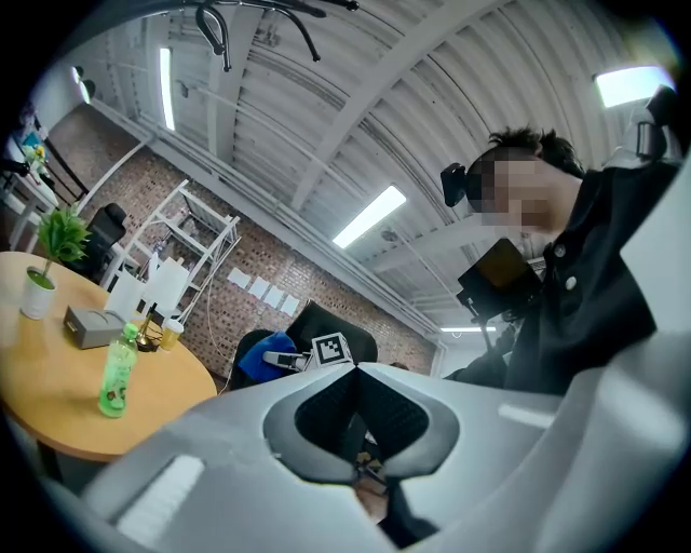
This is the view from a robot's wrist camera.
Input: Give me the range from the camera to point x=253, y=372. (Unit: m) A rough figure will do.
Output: 0.30 m.
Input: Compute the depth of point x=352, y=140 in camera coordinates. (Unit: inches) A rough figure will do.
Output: 58 in.
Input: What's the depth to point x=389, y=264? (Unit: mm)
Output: 2627 mm.
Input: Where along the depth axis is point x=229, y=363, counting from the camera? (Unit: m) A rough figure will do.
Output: 1.87 m.
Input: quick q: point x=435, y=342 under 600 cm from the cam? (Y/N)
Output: Y.
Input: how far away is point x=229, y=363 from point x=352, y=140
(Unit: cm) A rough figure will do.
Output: 326 cm.
